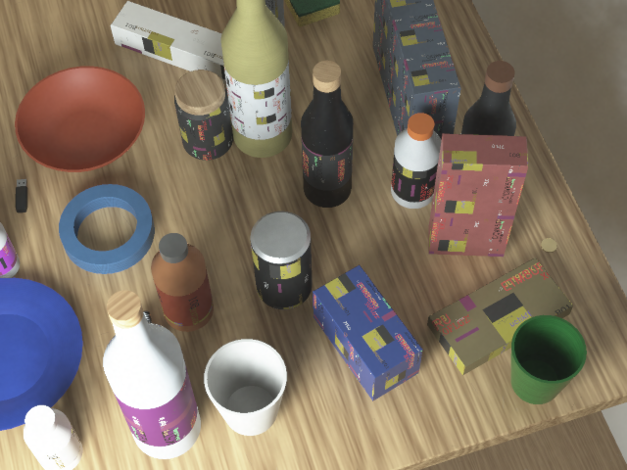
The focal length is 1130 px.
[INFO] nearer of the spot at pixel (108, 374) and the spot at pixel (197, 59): the spot at pixel (108, 374)
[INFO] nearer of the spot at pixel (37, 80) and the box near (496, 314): the box near (496, 314)
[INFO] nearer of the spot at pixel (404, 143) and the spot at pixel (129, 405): the spot at pixel (129, 405)
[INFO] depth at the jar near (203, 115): 1.3 meters
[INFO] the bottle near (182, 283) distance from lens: 1.2 meters
